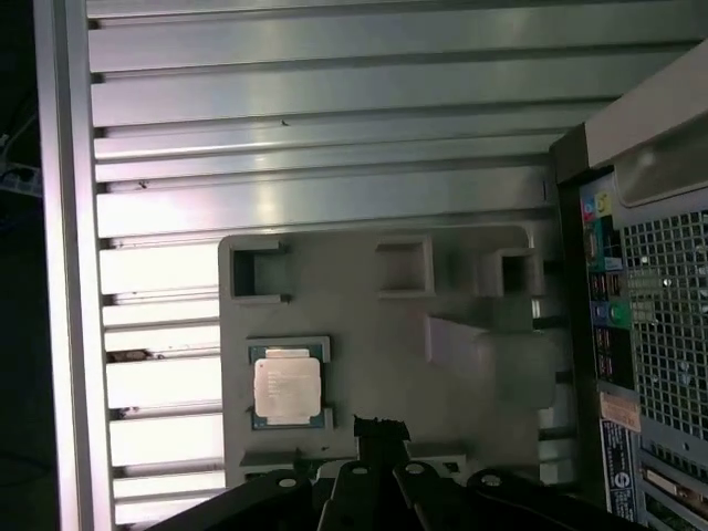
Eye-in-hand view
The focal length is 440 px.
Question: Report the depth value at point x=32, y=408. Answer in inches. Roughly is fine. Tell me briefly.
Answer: Maybe 42 inches.

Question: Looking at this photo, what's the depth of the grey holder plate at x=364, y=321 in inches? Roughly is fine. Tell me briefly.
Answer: It's 12 inches away.

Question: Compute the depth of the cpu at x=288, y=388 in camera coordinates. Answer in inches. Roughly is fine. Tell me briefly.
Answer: It's roughly 11 inches from the lens.

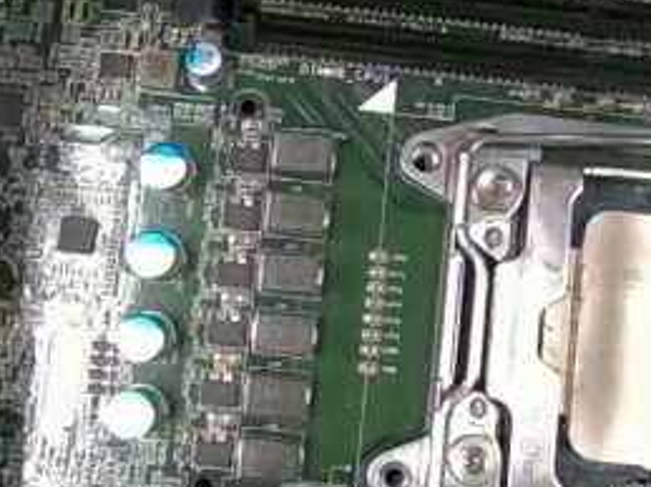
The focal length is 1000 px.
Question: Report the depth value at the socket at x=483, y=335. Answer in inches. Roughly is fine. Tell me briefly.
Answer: Maybe 7 inches.

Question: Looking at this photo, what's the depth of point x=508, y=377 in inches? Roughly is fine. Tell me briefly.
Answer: It's 7 inches away.

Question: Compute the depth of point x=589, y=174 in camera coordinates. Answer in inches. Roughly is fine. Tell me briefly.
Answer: It's roughly 7 inches from the lens.

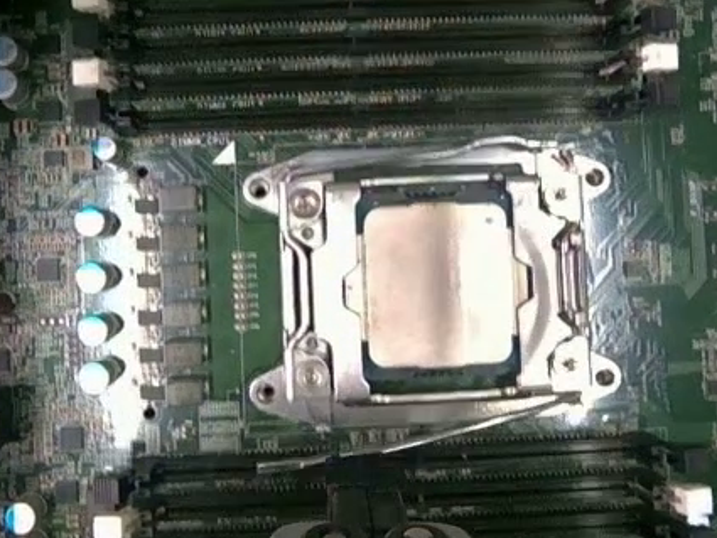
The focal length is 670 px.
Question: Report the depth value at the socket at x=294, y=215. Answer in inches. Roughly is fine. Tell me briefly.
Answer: Maybe 7 inches.

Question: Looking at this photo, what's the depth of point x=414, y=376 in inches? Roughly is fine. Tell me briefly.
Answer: It's 7 inches away.

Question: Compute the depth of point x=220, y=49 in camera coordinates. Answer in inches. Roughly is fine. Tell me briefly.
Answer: It's roughly 7 inches from the lens.

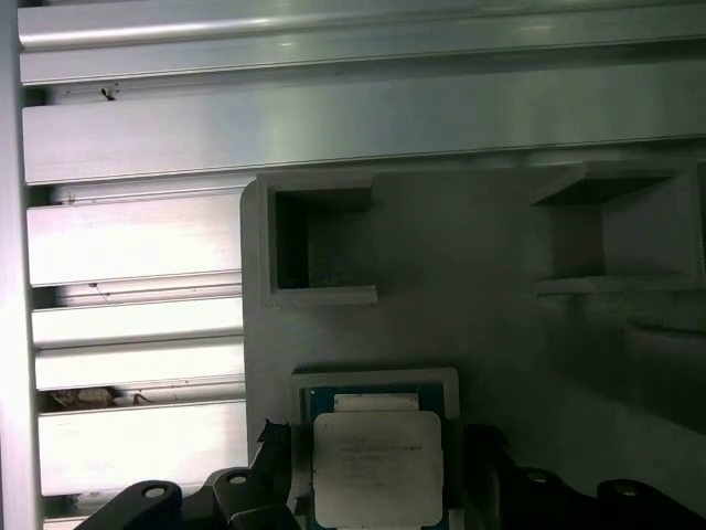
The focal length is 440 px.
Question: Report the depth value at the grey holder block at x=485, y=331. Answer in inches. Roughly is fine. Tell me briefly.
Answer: Maybe 6 inches.

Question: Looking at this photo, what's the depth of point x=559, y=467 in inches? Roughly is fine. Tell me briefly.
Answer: It's 6 inches away.

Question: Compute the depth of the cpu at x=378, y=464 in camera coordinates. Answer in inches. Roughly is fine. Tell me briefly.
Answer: It's roughly 6 inches from the lens.

